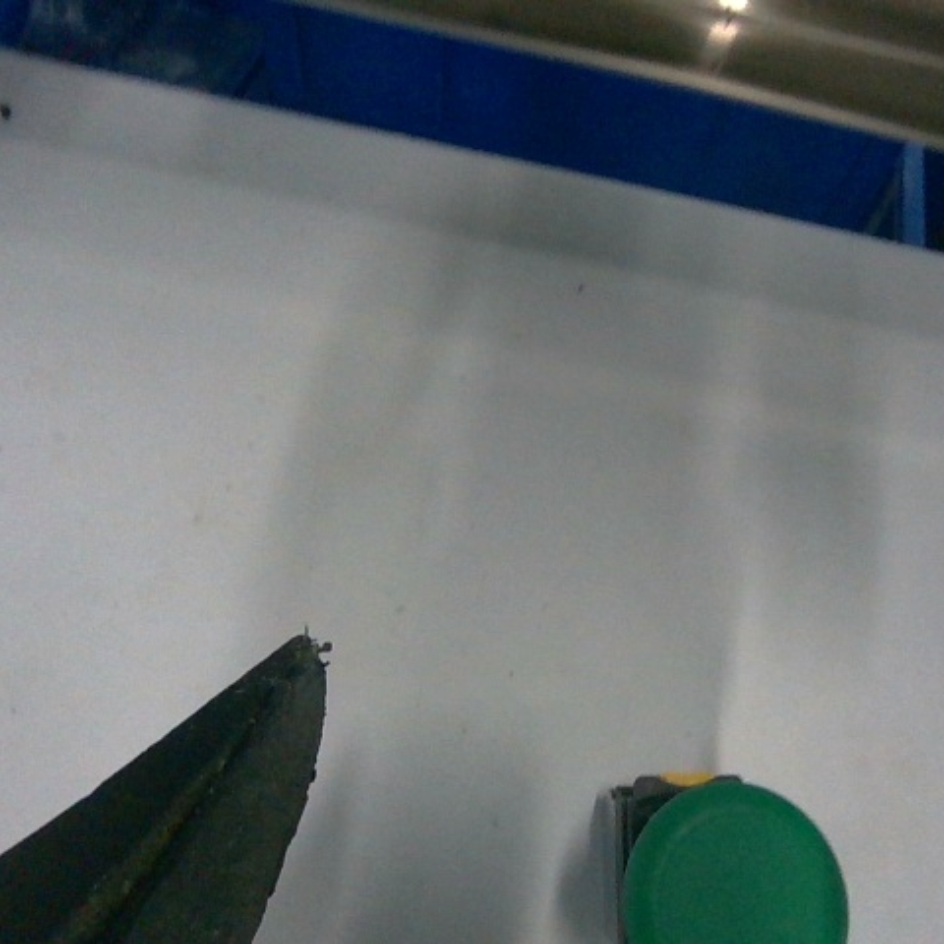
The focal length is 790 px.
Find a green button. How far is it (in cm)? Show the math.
Location: (732, 866)
Edge pixels: (628, 860), (836, 860)
Span in pixels = 836 - 628 = 208 px
Real span ≈ 3.1 cm
Depth = focal length · real span / span in pixels = 790 · 3.1 / 208 = 11.8 cm
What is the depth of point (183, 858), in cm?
7.2
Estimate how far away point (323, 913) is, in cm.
18.9
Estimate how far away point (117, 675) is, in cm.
20.7
